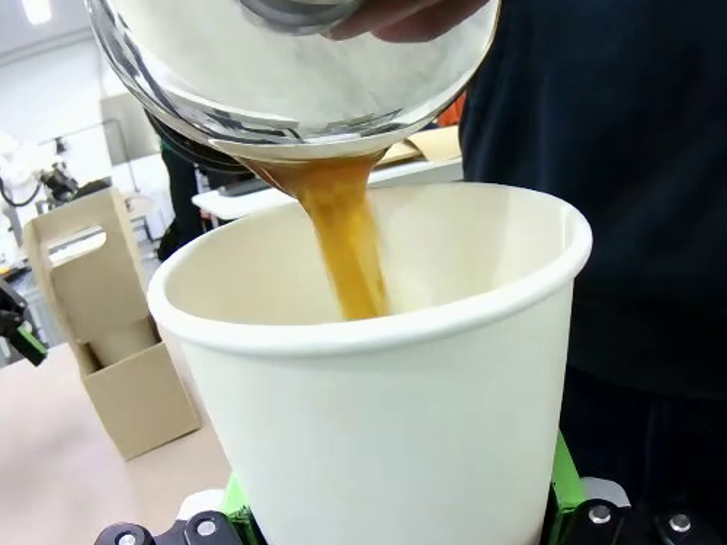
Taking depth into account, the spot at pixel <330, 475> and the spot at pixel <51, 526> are 41.4 cm apart.
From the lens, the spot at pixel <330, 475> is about 7.6 cm away.
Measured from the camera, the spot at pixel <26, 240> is 41.1 cm away.
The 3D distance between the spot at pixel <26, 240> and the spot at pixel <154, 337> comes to 18.2 cm.
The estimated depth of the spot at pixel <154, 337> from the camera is 54.0 cm.
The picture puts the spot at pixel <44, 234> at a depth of 43.3 cm.
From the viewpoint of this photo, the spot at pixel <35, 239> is 42.0 cm away.
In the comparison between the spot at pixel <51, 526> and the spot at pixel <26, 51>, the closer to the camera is the spot at pixel <51, 526>.
